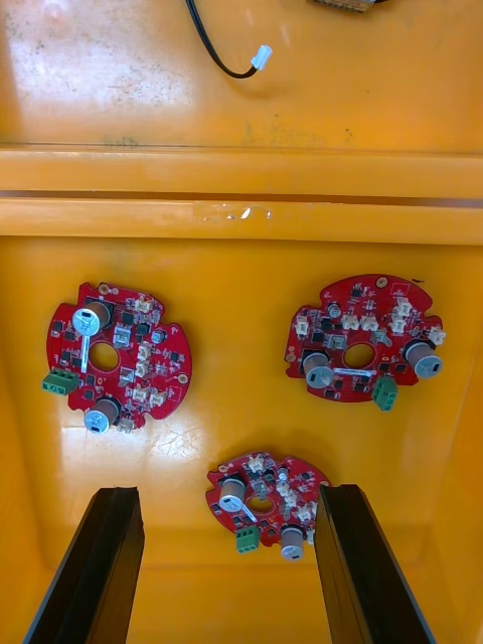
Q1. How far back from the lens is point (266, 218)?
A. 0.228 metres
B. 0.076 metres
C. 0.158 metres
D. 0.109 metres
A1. C. 0.158 metres

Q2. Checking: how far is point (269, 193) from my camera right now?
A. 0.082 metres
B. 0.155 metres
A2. B. 0.155 metres

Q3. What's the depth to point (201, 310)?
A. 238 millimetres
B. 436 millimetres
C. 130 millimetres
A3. A. 238 millimetres

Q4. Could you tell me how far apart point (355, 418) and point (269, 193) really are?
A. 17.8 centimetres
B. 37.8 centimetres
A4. A. 17.8 centimetres

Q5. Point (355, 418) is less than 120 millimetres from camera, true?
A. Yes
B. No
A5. B. No

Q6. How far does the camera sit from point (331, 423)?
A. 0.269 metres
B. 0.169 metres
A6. A. 0.269 metres

